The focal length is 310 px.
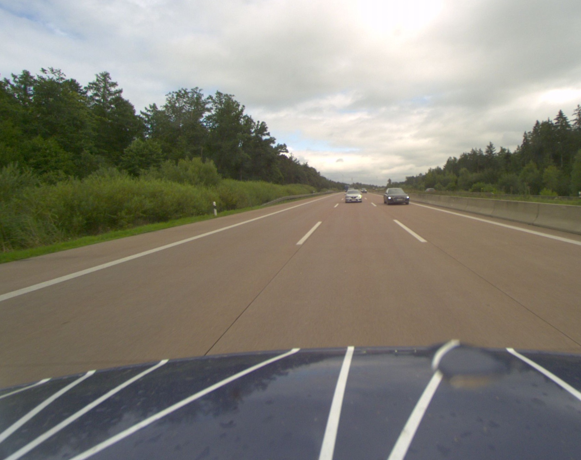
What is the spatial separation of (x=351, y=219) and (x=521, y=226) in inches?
310

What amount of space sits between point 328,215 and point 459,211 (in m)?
8.04

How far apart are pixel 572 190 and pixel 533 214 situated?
65024mm

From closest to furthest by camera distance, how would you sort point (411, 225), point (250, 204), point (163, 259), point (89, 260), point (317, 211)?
point (163, 259) < point (89, 260) < point (411, 225) < point (317, 211) < point (250, 204)

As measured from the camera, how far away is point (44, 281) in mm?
7537

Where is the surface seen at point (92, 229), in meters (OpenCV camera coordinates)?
(-10.24, -0.21, 19.28)

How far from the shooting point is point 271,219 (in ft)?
59.7

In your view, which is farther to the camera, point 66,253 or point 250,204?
point 250,204

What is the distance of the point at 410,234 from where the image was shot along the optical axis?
34.3ft

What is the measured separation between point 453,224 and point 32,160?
50.9 meters

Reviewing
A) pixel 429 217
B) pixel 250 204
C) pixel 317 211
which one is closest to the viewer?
pixel 429 217

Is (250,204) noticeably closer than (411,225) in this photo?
No

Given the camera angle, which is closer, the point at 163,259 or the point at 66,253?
the point at 163,259

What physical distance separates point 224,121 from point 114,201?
59853 mm

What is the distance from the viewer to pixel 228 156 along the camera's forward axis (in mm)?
74036

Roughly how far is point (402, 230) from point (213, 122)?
70.5m

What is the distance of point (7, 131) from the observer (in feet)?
151

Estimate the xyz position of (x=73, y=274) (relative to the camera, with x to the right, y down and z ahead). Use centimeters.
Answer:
(-450, 88, 794)

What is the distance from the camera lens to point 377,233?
35.6 feet

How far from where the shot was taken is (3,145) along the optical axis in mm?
42828

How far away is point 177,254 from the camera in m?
9.47

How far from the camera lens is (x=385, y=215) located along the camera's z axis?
57.1ft

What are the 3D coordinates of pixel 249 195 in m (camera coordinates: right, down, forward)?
(-3.98, -3.75, 34.47)
